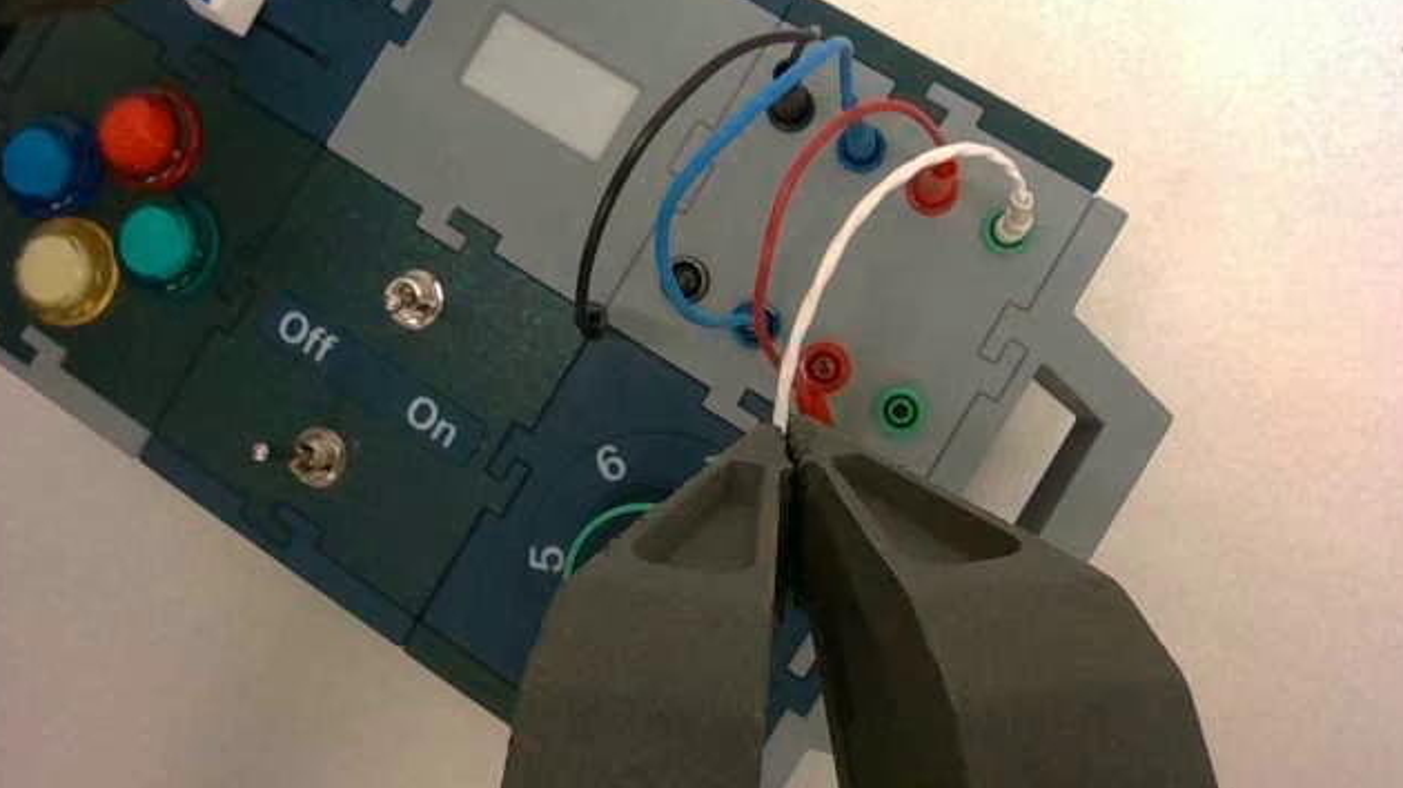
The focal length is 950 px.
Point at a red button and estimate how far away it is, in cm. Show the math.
Position in the image: (150, 123)
Edges: (150, 90), (150, 188)
Size in the image = 188 - 90 = 98 px
Actual size ≈ 2.9 cm
Depth = focal length * actual size / size in the image = 950 * 2.9 / 98 = 28.1 cm
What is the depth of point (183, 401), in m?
0.280
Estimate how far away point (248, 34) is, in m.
0.286
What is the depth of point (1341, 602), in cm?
31.9
